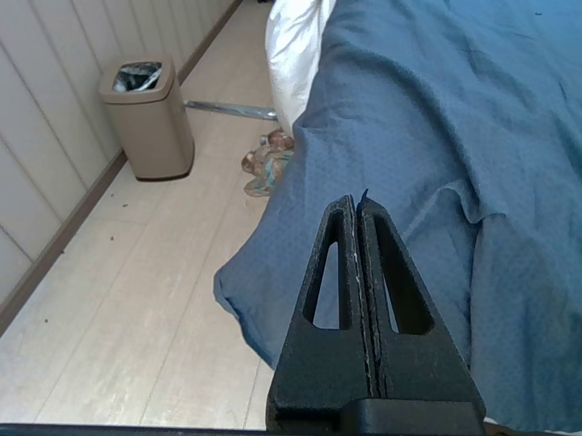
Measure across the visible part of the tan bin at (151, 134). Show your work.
Actual span ≈ 33.9 cm
Endpoints: (130, 57), (164, 180)
Span in the image = sqrt((164 - 130)^2 + (180 - 57)^2) = 128 px
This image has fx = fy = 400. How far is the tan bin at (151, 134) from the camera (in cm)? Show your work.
Depth = focal length * actual span / span in the image = 400 * 33.9 / 128 = 105.9 cm
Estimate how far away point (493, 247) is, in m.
0.312
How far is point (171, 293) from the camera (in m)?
0.921
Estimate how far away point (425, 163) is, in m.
0.366
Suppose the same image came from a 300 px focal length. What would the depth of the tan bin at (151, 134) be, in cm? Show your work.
Depth = focal length * actual span / span in the image = 300 * 33.9 / 128 = 79.5 cm
